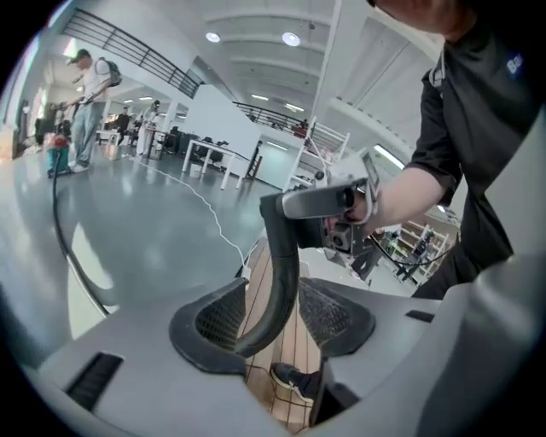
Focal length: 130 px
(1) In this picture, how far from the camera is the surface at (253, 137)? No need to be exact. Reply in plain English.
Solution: 4.5 metres.
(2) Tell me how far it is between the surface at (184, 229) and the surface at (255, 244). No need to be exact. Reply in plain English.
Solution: Around 0.6 metres, point to point.
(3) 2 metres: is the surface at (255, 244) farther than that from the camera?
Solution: Nope
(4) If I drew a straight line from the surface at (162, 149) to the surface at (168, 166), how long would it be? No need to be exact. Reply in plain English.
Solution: ~0.9 metres
